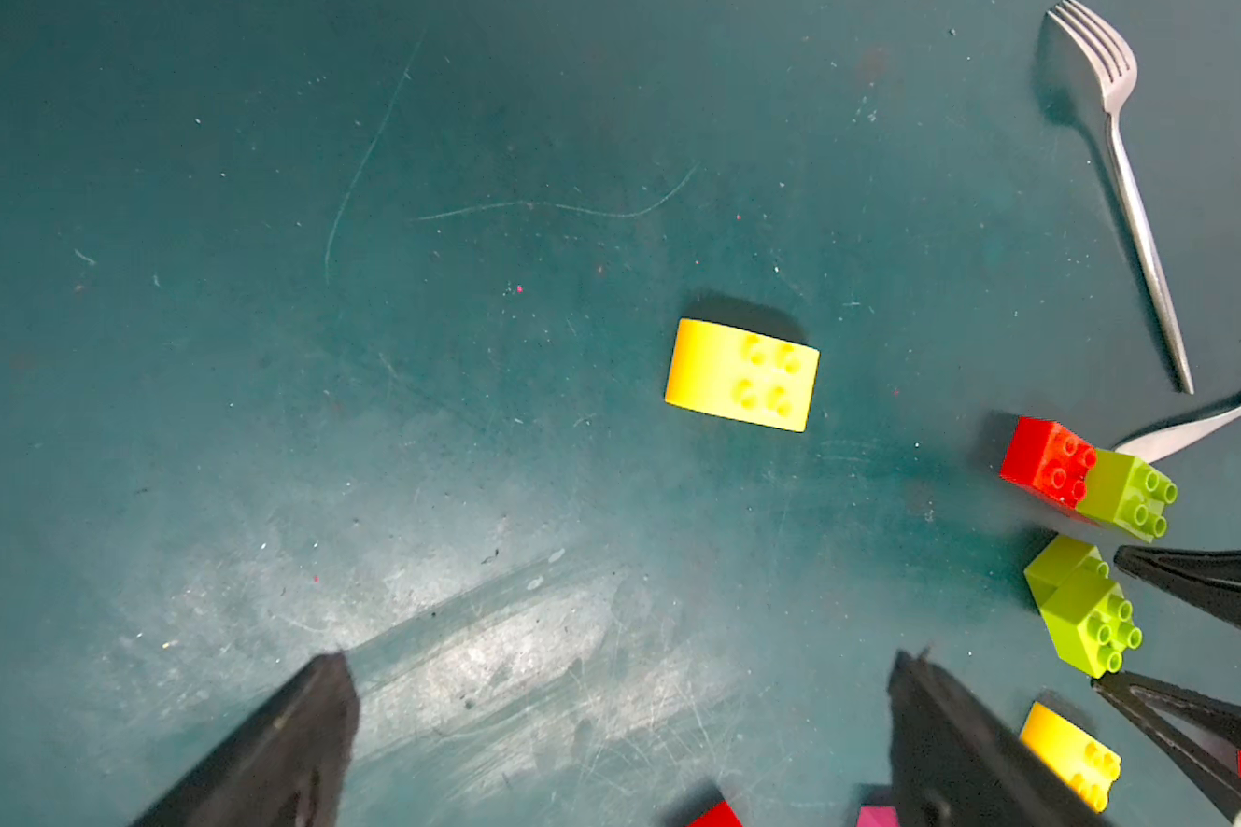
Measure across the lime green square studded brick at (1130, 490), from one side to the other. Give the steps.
Actual span ≈ 3.1 cm
Edge pixels: (1116, 526), (1143, 461)
Apparent span = sqrt((1143 - 1116)^2 + (526 - 461)^2) = 70 px
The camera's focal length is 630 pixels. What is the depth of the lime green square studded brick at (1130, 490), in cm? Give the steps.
Distance = focal length * actual span / apparent span = 630 * 3.1 / 70 = 27.9 cm
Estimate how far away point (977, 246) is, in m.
0.30
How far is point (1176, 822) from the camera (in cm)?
38.8
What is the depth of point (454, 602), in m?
0.22
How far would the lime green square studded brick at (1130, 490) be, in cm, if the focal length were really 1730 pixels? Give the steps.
Distance = focal length * actual span / apparent span = 1730 * 3.1 / 70 = 76.6 cm
